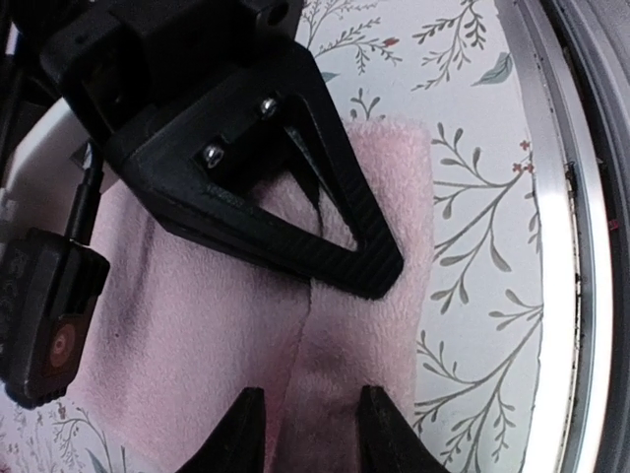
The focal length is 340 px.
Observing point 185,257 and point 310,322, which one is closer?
point 310,322

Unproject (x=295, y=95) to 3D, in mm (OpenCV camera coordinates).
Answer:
(-5, -40, 92)

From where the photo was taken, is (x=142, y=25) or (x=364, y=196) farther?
(x=364, y=196)

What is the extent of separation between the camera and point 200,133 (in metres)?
0.080

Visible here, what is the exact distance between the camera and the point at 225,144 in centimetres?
8.4

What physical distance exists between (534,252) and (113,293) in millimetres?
196

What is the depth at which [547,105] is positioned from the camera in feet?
0.356

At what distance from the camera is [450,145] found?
4.77 inches

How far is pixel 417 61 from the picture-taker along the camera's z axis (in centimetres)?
13.8

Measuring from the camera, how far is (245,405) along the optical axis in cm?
8.0

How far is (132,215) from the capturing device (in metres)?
0.167

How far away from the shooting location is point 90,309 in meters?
0.095

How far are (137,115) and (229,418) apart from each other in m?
0.080

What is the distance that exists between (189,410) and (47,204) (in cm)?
10.2

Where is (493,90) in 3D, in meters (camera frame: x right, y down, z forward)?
(0.077, -0.060, 0.120)

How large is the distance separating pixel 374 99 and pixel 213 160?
0.292 feet
